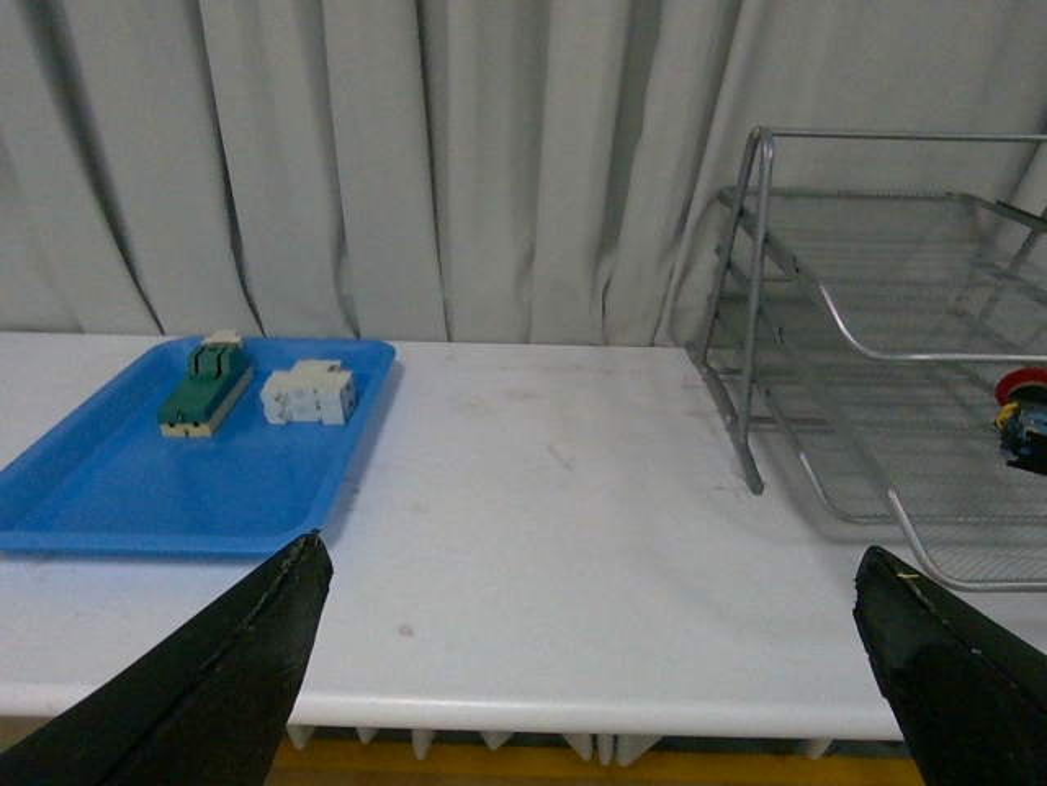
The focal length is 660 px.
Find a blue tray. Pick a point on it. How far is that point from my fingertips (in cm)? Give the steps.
Where the fingertips would meet: at (580, 540), depth ≈ 10.2 cm
Blue tray: at (98, 490), depth ≈ 53.2 cm
Forward = object depth − fingertip depth = 53.2 − 10.2 = 43.0 cm
Right of the fingertips ≈ -35.8 cm
Down from the fingertips ≈ 5.1 cm
Straight-line distance = √(forward² + right² + down²) = √(43.0² + (-35.8)² + 5.1²) = 56.2 cm
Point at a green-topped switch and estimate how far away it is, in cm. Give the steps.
Position in the image: (203, 387)
Opposite edges: (185, 377), (232, 406)
Span in the image = √((232 − 185)² + (406 − 377)²) = 55 px
Real span ≈ 5.4 cm
Depth = focal length × real span / span in the image = 660 × 5.4 / 55 = 64.8 cm
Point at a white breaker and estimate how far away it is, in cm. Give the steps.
Position in the image: (310, 393)
Opposite edges: (260, 392), (355, 392)
Span in the image = 355 − 260 = 95 px
Real span ≈ 8.5 cm
Depth = focal length × real span / span in the image = 660 × 8.5 / 95 = 59.1 cm
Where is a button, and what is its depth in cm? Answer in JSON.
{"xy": [1023, 410], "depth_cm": 41.1}
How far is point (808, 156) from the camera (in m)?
0.627
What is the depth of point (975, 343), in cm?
66.1
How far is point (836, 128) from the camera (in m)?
0.625
